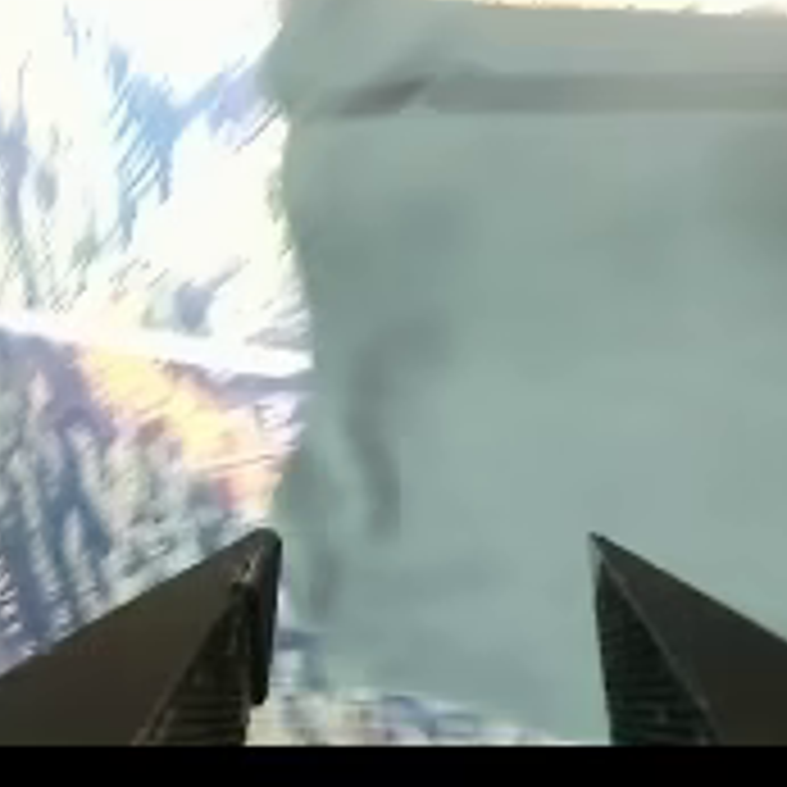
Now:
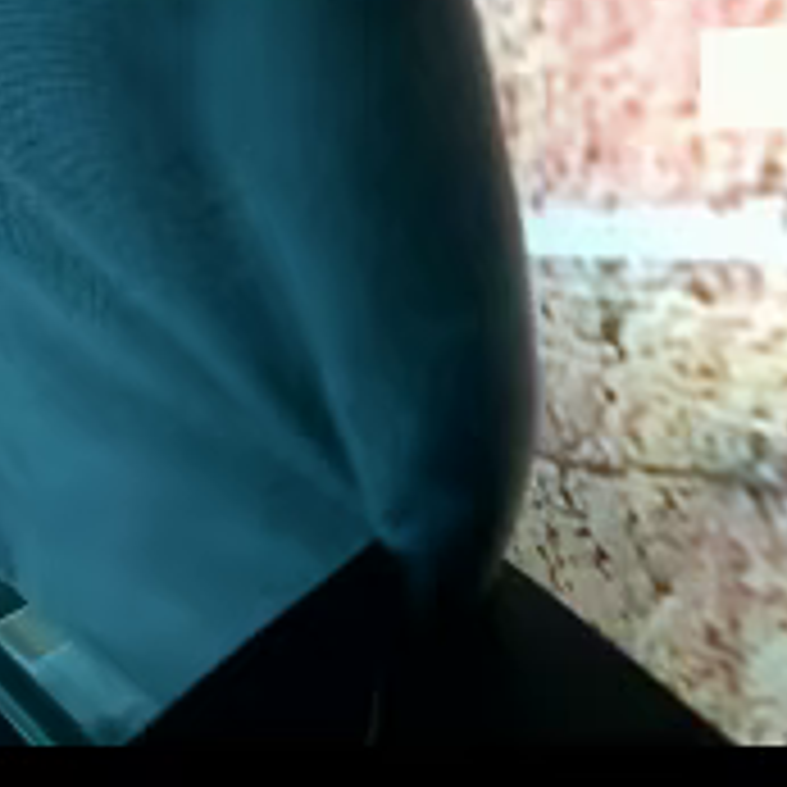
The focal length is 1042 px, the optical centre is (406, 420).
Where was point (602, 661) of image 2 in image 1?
on the gripper
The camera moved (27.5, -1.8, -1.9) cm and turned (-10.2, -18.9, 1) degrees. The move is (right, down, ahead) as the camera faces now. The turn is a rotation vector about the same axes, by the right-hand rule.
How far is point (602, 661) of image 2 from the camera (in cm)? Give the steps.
Same point in image 1: it moves with the camera, so can't triangulate
Estimated depth: about 11.6 cm
